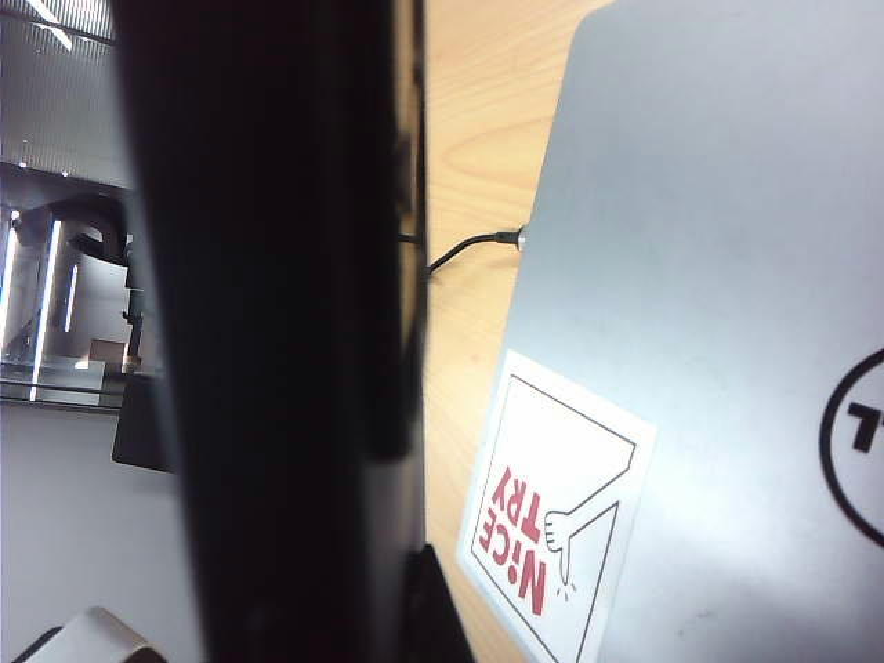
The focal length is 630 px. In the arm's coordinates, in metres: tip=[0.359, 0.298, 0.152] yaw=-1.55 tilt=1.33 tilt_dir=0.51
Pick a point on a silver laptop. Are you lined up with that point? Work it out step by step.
Silver laptop: pixel (700, 283)
Spot straight below the gripper: (793, 606)
Offset right in the picture ≈ -0.002 m
Offset up in the picture ≈ 0.078 m
Picture right, in the arm's axes = (cos(yaw), sin(yaw)) = (cos(-1.55), sin(-1.55)) = (0.021, -1.000)
Picture up, in the arm's axes = (-sin(yaw), cos(yaw)) = (1.000, 0.021)
Move = offset right · picture right + offset up · picture up = -0.002 · (0.021, -1.000) + 0.078 · (1.000, 0.021) = (0.078, 0.004) m
New position = tip + move = (0.359, 0.298) + (0.078, 0.004) = (0.437, 0.302) m
Length of the move = √(0.078² + 0.004²) = 0.078 m
Lined up (within 0.02 m)? 0.078 ≥ 0.02, so no
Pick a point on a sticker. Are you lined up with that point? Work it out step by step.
Sticker: pixel (562, 462)
Spot straight below the gripper: (793, 606)
Offset right in the picture ≈ -0.072 m
Offset up in the picture ≈ 0.048 m
Picture right, in the arm's axes = (cos(yaw), sin(yaw)) = (cos(-1.55), sin(-1.55)) = (0.021, -1.000)
Picture up, in the arm's axes = (-sin(yaw), cos(yaw)) = (1.000, 0.021)
Move = offset right · picture right + offset up · picture up = -0.072 · (0.021, -1.000) + 0.048 · (1.000, 0.021) = (0.046, 0.073) m
New position = tip + move = (0.359, 0.298) + (0.046, 0.073) = (0.405, 0.371) m
Length of the move = √(0.046² + 0.073²) = 0.086 m
Lined up (within 0.02 m)? 0.086 ≥ 0.02, so no
